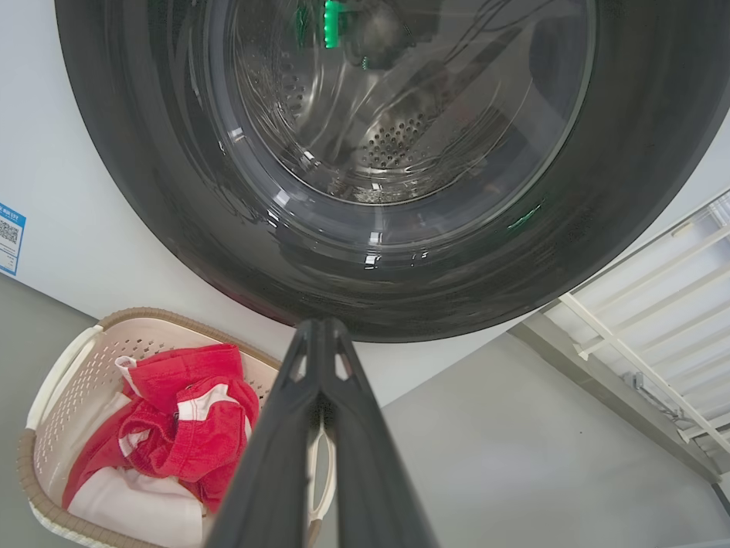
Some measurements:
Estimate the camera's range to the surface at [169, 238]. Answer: The surface at [169, 238] sits about 13.8 inches away.
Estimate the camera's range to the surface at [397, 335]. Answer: The surface at [397, 335] sits about 16.2 inches away.
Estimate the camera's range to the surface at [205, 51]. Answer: The surface at [205, 51] sits about 11.2 inches away.
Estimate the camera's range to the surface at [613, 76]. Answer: The surface at [613, 76] sits about 10.8 inches away.
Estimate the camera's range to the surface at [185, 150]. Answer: The surface at [185, 150] sits about 12.1 inches away.
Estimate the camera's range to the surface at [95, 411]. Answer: The surface at [95, 411] sits about 15.6 inches away.
